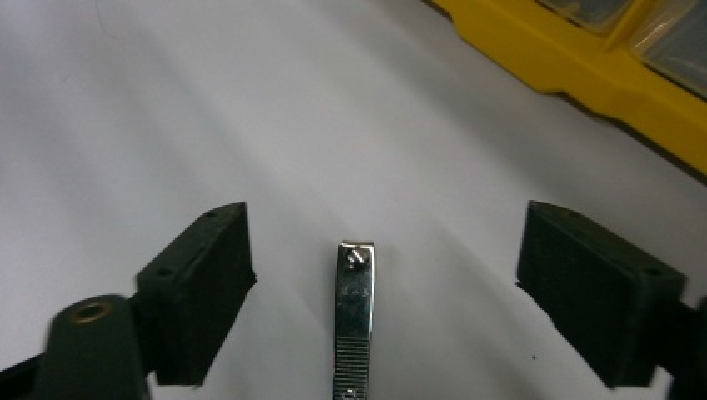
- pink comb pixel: Not found
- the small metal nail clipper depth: 107 mm
